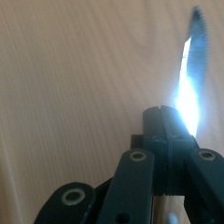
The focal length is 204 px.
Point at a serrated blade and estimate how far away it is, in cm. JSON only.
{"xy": [191, 79], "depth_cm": 13.9}
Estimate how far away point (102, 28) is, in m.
0.149
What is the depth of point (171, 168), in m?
0.077
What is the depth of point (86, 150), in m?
0.132
